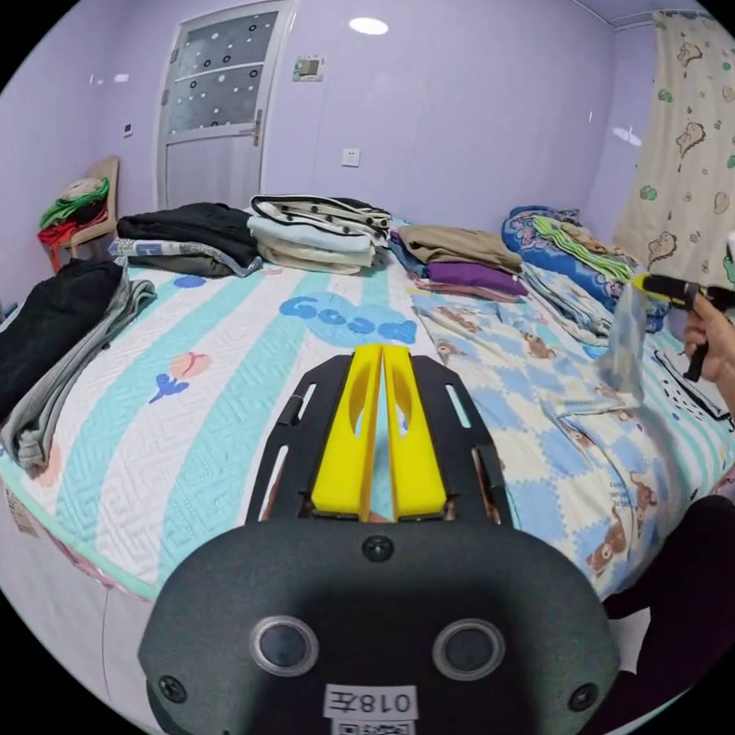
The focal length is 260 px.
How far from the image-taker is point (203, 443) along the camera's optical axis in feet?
0.618

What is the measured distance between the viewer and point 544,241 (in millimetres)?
932

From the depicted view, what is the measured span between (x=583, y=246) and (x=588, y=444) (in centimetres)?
105.2

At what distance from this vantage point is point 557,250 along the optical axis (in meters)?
0.860

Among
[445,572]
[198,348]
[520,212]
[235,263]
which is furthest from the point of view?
[520,212]

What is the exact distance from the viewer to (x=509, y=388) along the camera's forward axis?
30.1cm

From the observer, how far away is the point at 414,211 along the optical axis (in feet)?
3.941

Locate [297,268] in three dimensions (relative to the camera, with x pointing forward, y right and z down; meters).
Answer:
(0.521, -0.152, -0.207)

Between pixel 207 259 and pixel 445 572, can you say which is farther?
pixel 207 259

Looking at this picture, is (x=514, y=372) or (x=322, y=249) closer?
(x=514, y=372)

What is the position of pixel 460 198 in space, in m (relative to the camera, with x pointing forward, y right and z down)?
(1.140, 0.483, -0.889)

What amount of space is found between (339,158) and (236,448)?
139.0 centimetres

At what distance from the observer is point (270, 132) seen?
94.2 cm

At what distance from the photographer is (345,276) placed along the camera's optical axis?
527 mm

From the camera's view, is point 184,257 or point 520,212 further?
point 520,212

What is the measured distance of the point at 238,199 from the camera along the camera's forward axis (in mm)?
1187

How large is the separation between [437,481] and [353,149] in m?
1.450

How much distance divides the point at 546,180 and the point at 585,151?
37.1 cm

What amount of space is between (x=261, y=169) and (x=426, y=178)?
2.878 ft

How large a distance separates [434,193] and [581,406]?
128.0cm

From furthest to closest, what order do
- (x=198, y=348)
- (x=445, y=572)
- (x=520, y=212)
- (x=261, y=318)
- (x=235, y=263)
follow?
(x=520, y=212) > (x=235, y=263) > (x=261, y=318) > (x=198, y=348) > (x=445, y=572)

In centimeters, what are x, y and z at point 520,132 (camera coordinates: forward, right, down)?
(85.9, 78.3, -122.3)

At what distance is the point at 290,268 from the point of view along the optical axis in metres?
0.518
